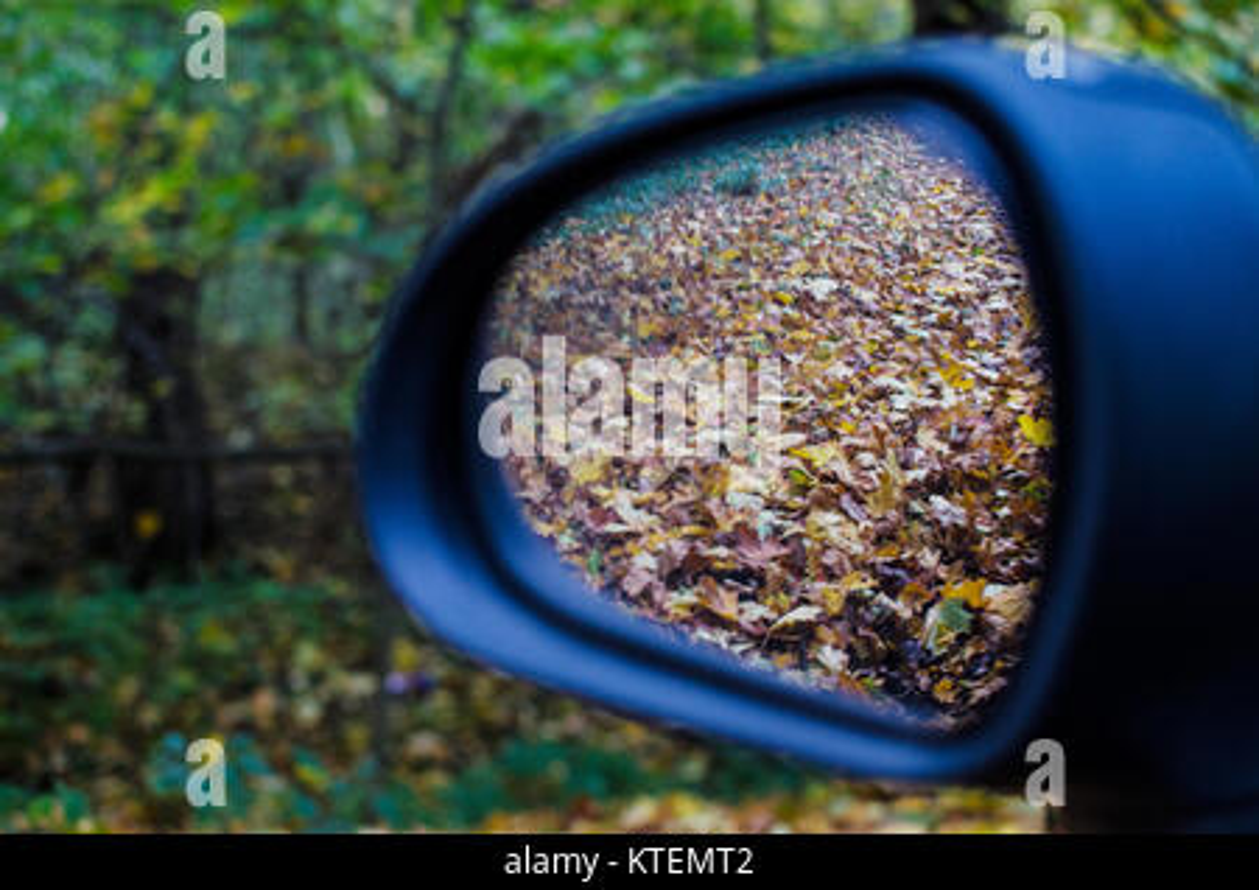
Prompt: Hey, how wide's the mirror glass? (Unit: mm) Leave out the unit.
Response: 170

